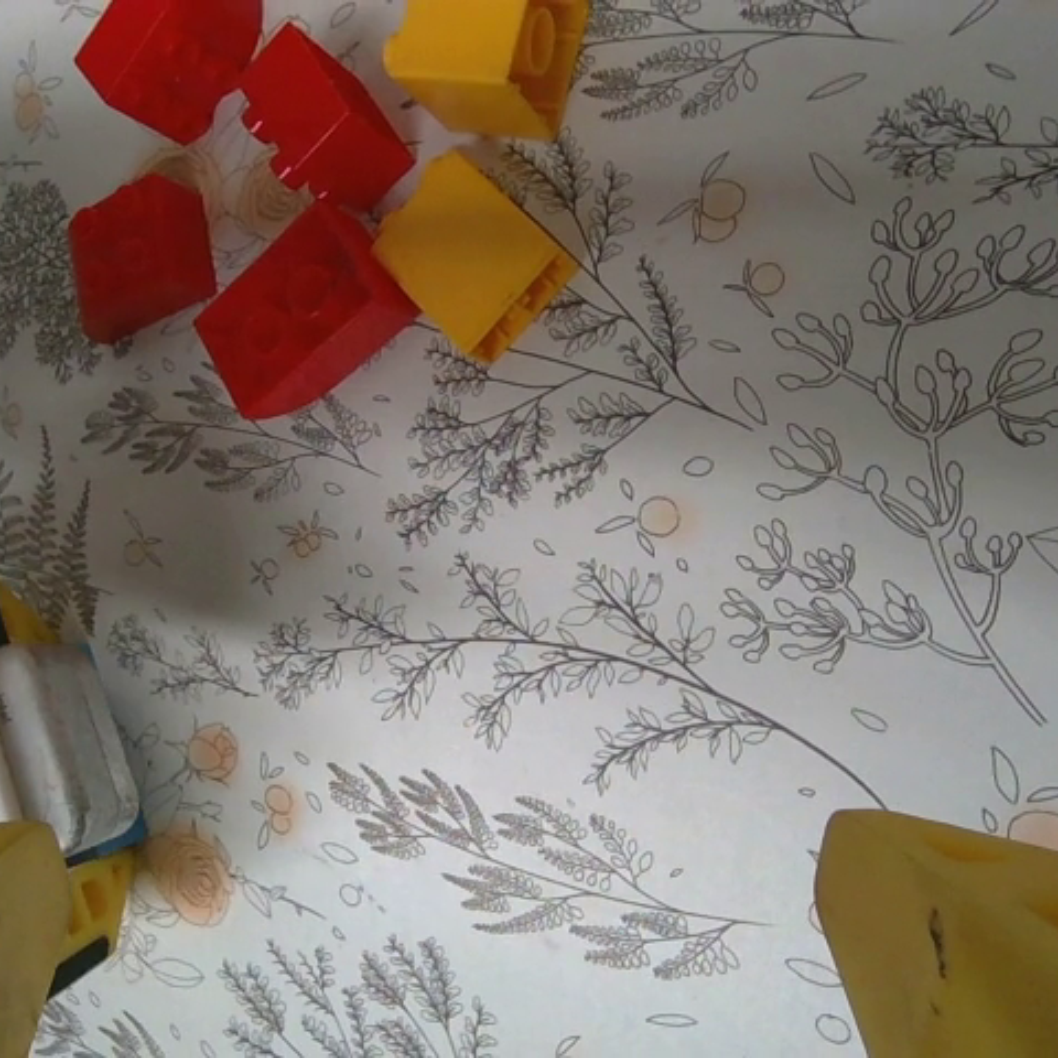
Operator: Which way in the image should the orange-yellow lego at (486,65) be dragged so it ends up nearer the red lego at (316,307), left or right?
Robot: left
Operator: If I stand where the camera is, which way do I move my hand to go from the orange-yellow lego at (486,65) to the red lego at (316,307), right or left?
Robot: left
